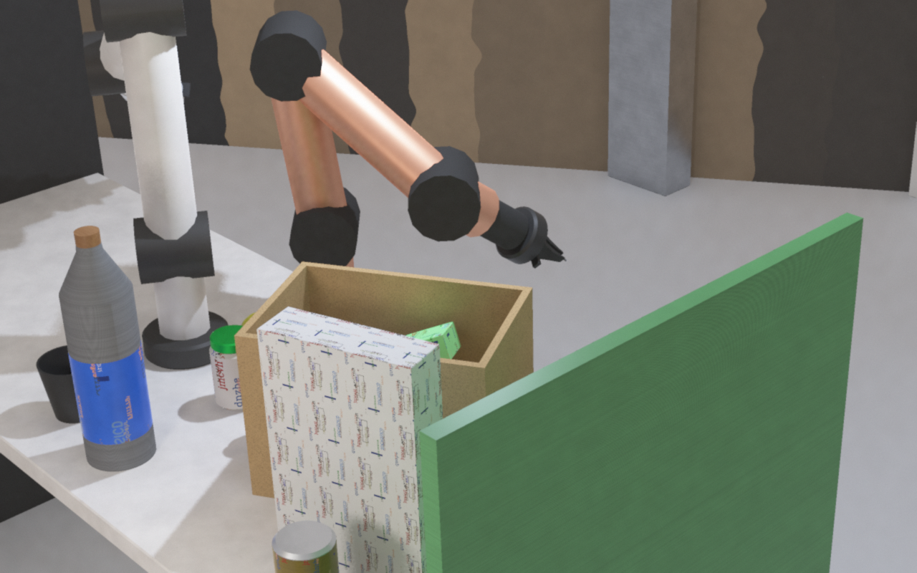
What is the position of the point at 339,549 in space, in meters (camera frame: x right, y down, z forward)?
(-0.131, 0.288, 1.658)

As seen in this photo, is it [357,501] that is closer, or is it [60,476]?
[357,501]

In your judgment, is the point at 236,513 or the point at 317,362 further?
the point at 236,513

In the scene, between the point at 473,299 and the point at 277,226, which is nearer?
the point at 473,299

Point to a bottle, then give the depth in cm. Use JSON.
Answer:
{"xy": [106, 358], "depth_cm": 181.6}

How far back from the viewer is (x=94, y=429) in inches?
73.38

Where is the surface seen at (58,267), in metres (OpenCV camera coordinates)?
(-0.641, -0.030, 2.422)

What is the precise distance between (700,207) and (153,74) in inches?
93.74

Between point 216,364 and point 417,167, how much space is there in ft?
1.210

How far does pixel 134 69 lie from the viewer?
1.933 meters

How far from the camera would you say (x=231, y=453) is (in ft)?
6.286

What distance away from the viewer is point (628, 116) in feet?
13.598

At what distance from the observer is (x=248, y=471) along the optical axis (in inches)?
73.94

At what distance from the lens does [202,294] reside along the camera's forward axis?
6.922 ft

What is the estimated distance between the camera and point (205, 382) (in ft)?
6.823

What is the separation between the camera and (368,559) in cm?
164.2

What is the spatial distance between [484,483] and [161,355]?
0.960 meters

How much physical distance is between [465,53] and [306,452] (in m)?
2.782
